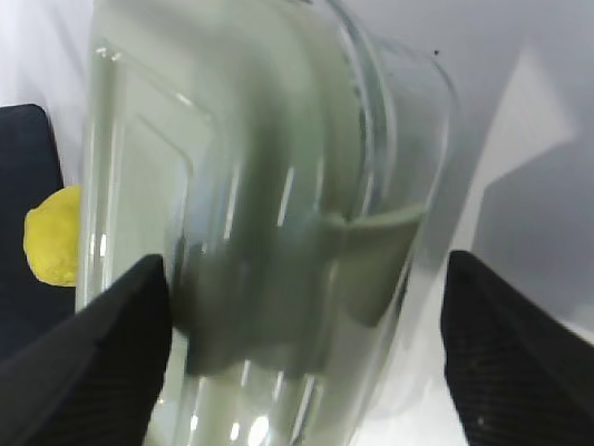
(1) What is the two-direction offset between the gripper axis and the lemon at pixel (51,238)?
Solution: You'd move 11.9 centimeters left and 6.5 centimeters down.
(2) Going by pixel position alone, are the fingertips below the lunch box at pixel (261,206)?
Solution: Yep.
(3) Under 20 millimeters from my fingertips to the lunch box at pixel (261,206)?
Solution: nope
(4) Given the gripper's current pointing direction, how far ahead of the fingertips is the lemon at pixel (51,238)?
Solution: I'd say 13.3 centimeters.
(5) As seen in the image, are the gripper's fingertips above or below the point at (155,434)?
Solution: In the image, the gripper's fingertips are above the point at (155,434).
